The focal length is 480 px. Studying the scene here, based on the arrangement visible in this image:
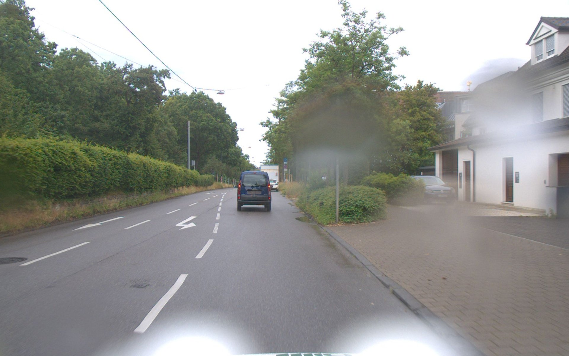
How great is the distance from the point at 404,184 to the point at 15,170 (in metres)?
15.6

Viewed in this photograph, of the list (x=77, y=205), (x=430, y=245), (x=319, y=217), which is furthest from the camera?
(x=77, y=205)

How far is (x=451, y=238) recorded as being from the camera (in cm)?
1055

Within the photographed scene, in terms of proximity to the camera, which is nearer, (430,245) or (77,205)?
(430,245)

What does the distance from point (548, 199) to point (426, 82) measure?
93.1 feet

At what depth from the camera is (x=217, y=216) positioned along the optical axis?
1943 centimetres

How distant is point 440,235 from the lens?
37.3ft

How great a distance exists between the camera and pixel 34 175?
607 inches

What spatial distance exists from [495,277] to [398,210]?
12338 millimetres

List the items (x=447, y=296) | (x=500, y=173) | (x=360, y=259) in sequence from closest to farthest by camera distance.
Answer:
(x=447, y=296)
(x=360, y=259)
(x=500, y=173)

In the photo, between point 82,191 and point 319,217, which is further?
point 82,191

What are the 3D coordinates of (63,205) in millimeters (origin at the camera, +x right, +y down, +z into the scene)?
(-8430, 1016, 18341)

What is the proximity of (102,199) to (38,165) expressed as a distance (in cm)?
714

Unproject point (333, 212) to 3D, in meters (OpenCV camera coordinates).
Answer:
(1.62, 1.09, 15.97)

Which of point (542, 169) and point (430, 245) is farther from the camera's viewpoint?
point (542, 169)

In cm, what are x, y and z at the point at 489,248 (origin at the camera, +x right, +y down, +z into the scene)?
(391, 129, 911)

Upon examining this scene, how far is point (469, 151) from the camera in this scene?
28.4m

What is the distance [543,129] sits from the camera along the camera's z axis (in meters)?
19.9

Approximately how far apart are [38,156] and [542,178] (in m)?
20.0

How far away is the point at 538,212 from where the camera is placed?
1839 centimetres

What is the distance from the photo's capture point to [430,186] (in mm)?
23610

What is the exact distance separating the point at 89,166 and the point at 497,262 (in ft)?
55.0

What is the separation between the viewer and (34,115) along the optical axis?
33106 mm
